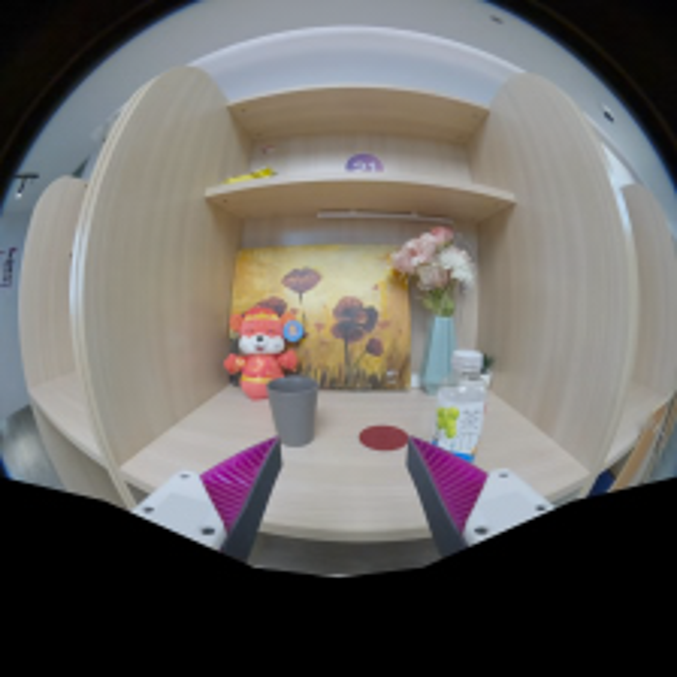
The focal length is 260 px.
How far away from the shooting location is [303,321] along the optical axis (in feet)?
2.303

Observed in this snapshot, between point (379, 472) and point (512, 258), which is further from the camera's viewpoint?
point (512, 258)

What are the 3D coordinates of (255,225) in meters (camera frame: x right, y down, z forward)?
(-0.265, -0.355, 0.754)

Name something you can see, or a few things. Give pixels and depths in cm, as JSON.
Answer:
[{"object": "shelf", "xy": [358, 188], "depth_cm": 53.6}, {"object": "dark red coaster", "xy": [385, 439], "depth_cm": 43.5}, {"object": "white label", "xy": [463, 406], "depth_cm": 27.9}, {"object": "orange fox toy", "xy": [261, 349], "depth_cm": 59.8}, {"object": "grey cup", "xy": [294, 409], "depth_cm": 39.3}, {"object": "wooden desk", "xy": [333, 479], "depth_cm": 33.0}]

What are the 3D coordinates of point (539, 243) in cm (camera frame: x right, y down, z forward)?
(41.5, -19.5, 40.0)

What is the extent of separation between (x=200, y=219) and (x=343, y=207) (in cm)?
37.9

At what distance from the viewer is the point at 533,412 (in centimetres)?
43.0

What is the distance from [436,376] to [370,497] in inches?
16.18

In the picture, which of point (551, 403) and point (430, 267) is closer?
point (551, 403)

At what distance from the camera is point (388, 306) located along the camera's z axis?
0.689 m

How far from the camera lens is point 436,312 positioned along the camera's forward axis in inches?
24.62

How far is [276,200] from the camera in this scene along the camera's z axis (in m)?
0.603

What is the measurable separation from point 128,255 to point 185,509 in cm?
41.7

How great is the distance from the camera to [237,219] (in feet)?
2.314

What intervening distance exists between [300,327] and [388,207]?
40.6cm

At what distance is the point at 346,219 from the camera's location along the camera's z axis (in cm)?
73.5

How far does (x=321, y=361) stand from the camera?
2.268ft

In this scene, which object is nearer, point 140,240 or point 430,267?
point 140,240
